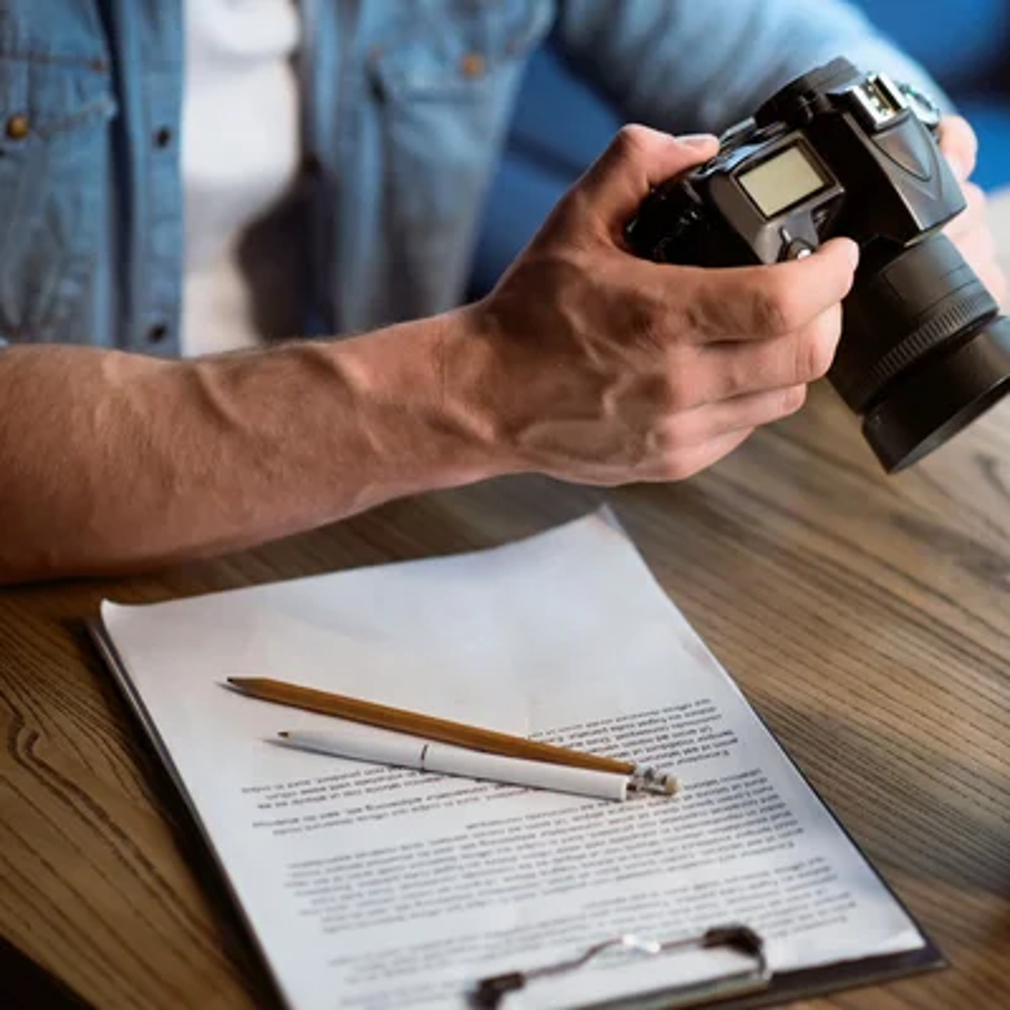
By my estimate, the point at x=372, y=723 is 1.055 m from the camera.
The real-world distance between the lens focus ring @ x=905, y=316 and the camera lens @ x=925, y=349 is approximately 0.015 m.
Measured from the camera, the ballpoint pen @ x=460, y=763 is 1.034 m away.
